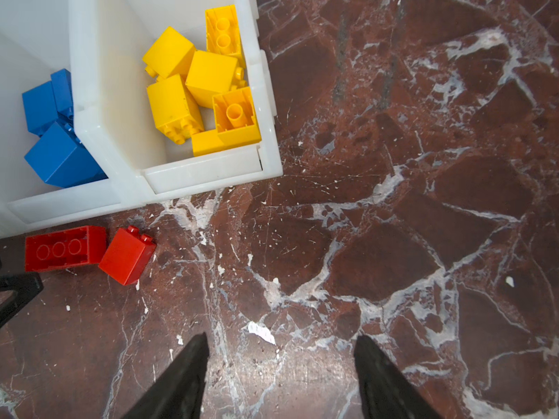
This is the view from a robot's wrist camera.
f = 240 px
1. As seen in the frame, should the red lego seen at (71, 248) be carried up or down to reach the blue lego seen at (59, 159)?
up
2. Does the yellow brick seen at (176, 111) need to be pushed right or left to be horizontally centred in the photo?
right
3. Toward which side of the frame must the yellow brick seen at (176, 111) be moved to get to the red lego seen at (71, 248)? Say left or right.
left
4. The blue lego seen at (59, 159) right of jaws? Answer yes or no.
no
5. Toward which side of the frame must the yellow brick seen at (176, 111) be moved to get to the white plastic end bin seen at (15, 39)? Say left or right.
left
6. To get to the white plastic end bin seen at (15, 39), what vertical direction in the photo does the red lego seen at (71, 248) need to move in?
up
